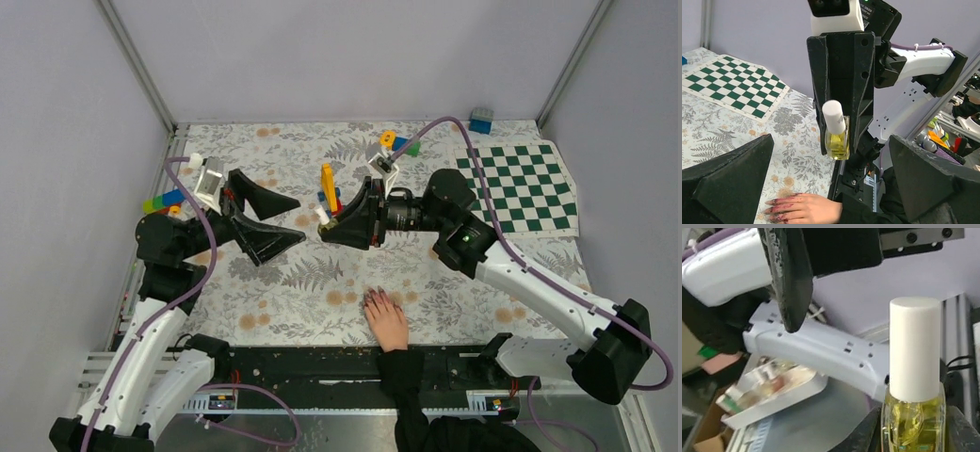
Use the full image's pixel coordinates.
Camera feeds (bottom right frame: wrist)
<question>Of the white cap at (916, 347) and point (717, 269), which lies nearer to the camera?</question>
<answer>white cap at (916, 347)</answer>
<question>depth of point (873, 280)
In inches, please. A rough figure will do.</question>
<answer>31</answer>
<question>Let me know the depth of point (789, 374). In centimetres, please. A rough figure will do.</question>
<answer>89</answer>
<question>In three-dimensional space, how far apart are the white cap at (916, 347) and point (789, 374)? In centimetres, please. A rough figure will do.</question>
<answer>79</answer>
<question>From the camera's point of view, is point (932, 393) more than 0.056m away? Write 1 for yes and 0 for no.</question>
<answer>1</answer>
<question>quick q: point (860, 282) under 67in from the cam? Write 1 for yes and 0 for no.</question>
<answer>1</answer>
